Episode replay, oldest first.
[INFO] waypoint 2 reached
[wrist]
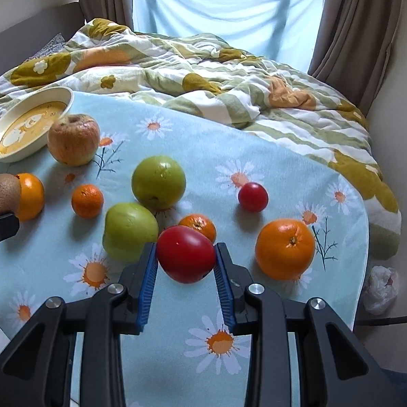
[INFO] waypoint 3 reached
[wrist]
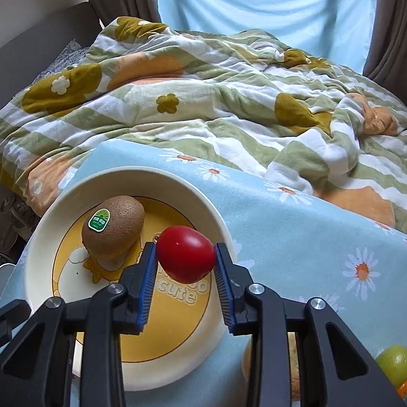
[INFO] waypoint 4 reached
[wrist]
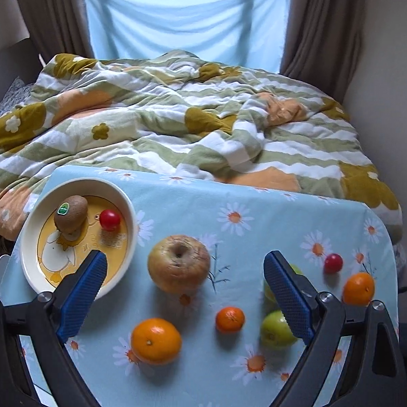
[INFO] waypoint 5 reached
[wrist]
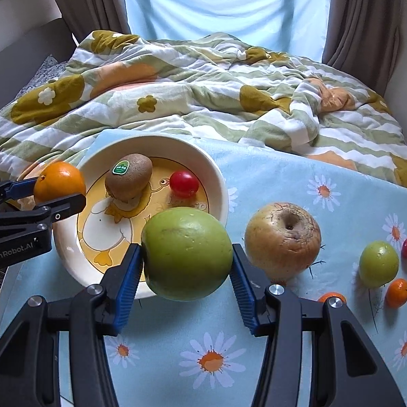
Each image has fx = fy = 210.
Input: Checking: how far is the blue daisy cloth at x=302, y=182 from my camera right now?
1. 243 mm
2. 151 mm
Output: 1.
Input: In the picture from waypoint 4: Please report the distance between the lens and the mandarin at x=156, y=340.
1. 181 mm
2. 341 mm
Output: 1.
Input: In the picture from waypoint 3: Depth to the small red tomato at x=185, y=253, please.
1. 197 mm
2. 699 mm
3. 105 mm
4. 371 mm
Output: 3.
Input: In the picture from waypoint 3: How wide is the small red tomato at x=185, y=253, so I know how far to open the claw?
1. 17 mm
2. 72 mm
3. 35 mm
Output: 3.
